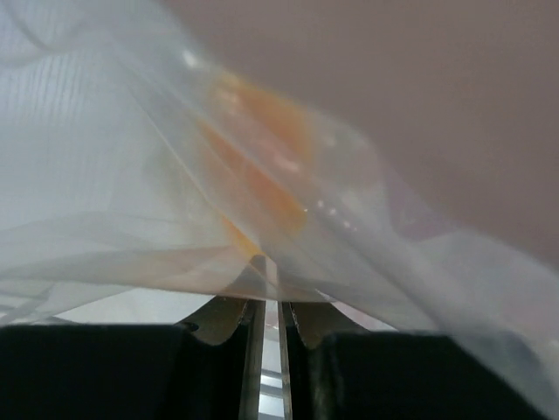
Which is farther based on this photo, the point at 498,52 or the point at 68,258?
the point at 68,258

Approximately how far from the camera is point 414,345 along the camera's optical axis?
49 mm

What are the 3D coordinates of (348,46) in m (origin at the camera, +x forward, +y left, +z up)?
(0.307, -0.063, 0.150)

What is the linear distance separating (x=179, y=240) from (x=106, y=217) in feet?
0.251

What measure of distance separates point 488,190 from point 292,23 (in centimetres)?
24.1

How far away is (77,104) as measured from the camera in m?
0.296

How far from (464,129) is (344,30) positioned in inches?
5.68

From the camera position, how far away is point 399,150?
317 millimetres

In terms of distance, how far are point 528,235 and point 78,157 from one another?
429 millimetres

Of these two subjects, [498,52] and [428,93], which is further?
[428,93]

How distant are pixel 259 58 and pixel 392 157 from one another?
0.152 meters

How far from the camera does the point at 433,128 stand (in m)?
0.317

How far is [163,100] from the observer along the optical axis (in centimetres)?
30.0

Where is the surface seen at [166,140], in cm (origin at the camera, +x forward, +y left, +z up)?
(30.1, 10.0, 6.4)

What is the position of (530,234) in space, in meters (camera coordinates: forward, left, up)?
(0.326, -0.242, -0.020)

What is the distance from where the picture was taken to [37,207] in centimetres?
31.1

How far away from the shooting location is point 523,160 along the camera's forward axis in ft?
1.066

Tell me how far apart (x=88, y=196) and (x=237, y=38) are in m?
0.199

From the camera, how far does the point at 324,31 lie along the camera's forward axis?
1.003 ft

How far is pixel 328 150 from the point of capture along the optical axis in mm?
306

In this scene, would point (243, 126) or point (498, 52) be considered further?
point (243, 126)
